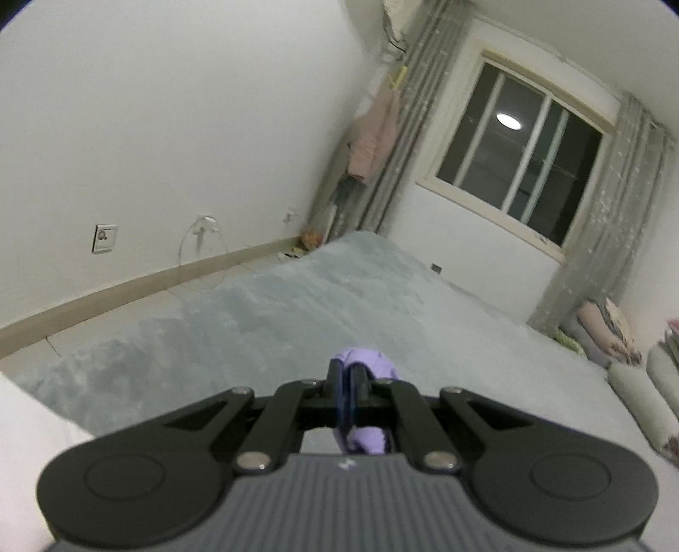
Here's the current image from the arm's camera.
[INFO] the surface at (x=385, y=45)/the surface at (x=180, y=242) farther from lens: The surface at (x=385, y=45).
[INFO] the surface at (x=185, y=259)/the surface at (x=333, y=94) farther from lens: The surface at (x=333, y=94).
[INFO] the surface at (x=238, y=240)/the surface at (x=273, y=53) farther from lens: The surface at (x=238, y=240).
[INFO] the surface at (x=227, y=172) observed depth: 1.22 meters.
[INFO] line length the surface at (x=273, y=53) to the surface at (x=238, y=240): 0.95 meters.
